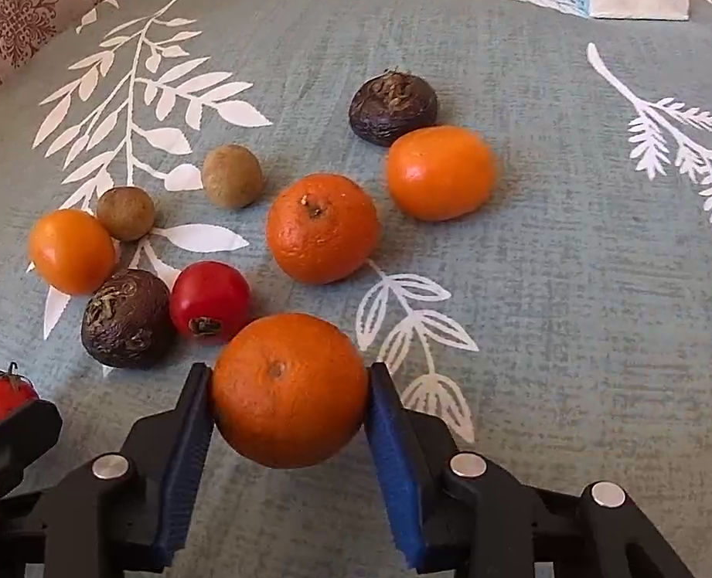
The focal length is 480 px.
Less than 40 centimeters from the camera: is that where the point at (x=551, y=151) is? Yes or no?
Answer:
Yes
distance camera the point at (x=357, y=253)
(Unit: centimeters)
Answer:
16 centimeters
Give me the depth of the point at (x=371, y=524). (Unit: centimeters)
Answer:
12 centimeters
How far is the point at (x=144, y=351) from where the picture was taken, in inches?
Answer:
6 inches
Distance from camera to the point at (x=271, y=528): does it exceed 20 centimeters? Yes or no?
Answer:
No
